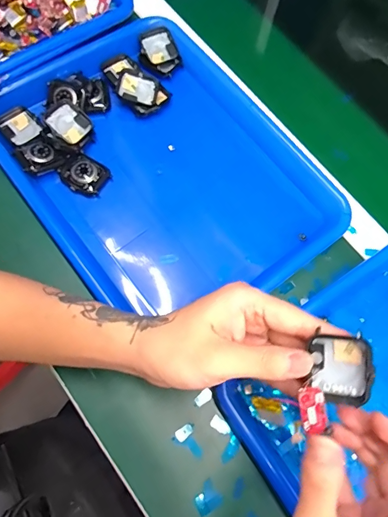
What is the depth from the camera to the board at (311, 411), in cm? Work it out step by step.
Edge pixels: (309, 386), (316, 435)
True size parallel to the image plane ≈ 3.0 cm
Apparent size = √((316 − 309)² + (435 − 386)²) = 49 px
Focal length ≈ 400 px
Distance = focal length × true size ÷ apparent size = 400 × 3.0 ÷ 49 = 24.5 cm
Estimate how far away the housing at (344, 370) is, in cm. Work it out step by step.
Edge pixels: (340, 335), (340, 404)
True size parallel to the image plane ≈ 4.2 cm
Apparent size = 404 − 335 = 69 px
Distance = focal length × true size ÷ apparent size = 400 × 4.2 ÷ 69 = 24.3 cm
